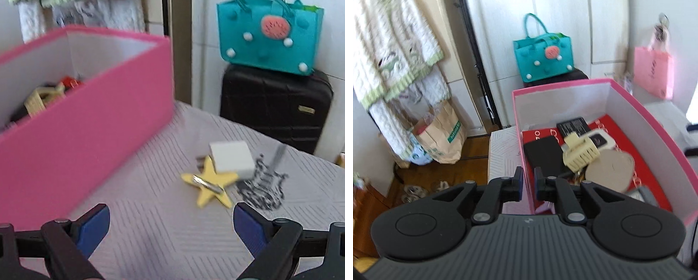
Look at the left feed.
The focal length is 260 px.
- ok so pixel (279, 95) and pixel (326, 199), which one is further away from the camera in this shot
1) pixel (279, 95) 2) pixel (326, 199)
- 1
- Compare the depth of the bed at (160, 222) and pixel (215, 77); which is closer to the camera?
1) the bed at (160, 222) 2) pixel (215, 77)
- 1
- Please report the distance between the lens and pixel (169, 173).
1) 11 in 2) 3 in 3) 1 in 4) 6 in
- 1
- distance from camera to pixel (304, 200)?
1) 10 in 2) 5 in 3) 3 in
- 1
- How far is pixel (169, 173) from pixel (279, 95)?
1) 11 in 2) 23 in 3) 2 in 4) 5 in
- 2
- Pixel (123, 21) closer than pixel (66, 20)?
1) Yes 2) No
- 1
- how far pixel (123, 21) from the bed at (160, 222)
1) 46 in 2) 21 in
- 1
